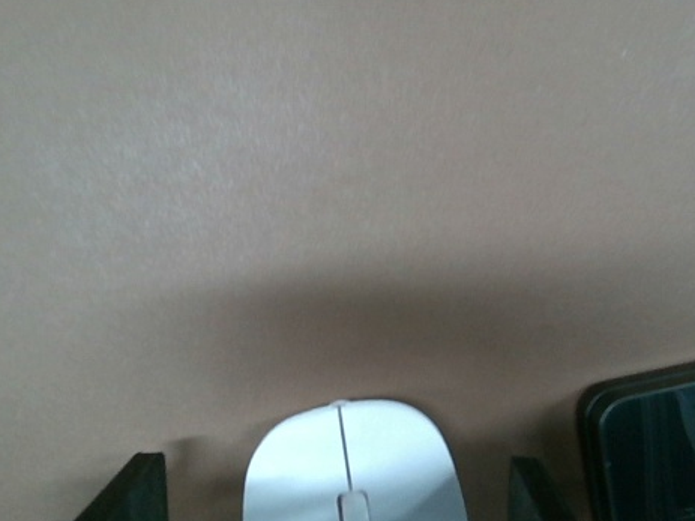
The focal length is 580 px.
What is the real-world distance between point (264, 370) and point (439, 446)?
53mm

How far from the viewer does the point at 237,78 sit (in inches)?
6.38

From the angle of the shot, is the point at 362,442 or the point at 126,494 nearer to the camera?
the point at 126,494

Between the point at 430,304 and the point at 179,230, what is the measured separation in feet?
0.241

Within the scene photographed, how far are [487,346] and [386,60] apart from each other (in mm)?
87

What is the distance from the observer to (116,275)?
0.163 m

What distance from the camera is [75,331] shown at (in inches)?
6.42

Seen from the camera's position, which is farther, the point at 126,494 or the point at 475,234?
the point at 475,234

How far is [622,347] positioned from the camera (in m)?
0.171

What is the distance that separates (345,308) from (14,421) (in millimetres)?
96

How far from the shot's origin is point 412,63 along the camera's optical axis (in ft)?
0.538

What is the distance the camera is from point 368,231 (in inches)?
6.51

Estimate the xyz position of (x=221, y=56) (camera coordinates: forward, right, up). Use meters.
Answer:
(0.162, -0.035, 0.057)

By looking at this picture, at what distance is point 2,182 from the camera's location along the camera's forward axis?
161mm

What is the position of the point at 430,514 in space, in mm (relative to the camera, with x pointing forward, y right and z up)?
(157, 22, -68)

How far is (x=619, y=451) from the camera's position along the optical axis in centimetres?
15.8

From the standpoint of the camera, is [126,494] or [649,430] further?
[649,430]

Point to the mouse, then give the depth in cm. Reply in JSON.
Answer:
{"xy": [358, 515], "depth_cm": 15.5}
